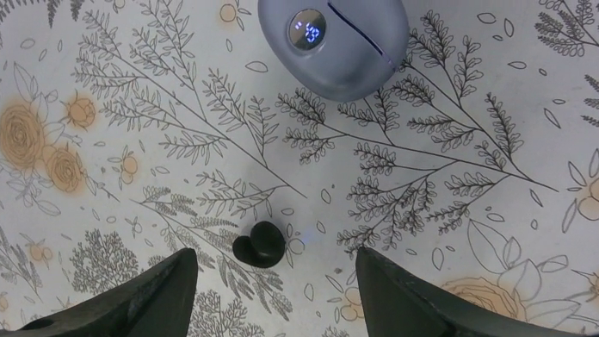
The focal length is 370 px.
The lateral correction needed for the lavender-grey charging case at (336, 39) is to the right.
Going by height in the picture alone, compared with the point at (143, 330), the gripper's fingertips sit higher.
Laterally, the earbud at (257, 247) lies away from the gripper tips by 0.4in to the left.
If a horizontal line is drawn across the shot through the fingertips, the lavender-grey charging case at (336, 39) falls above it.
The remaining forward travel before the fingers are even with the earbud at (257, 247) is 0.8in.
